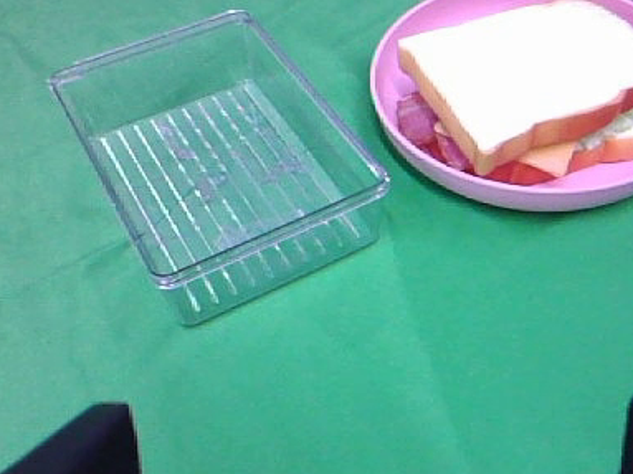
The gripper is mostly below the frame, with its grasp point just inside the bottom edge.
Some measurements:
The lateral offset of the bread slice at <518, 80> from the gripper fingertips is 3.6 inches to the right.
Depth-wise, along the approach, the bread slice at <518, 80> lies in front of the fingers by 15.4 inches.
